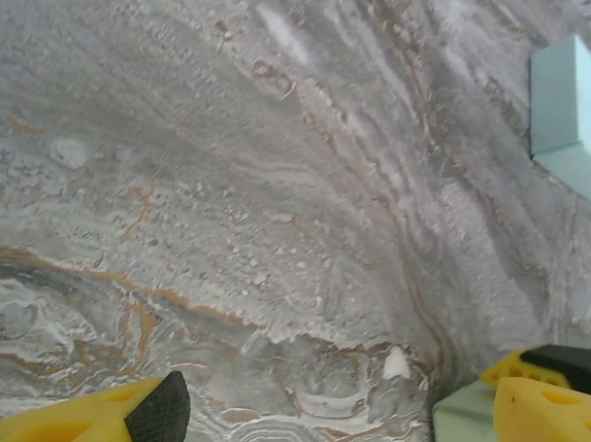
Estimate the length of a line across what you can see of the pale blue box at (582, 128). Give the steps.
Physical size ≈ 15.7 cm
Edges: (578, 36), (586, 196)
Size in the image = √((586 − 578)² + (196 − 36)²) = 160 px
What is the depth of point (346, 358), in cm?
20.1
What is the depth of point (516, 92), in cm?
35.4
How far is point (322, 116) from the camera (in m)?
0.206
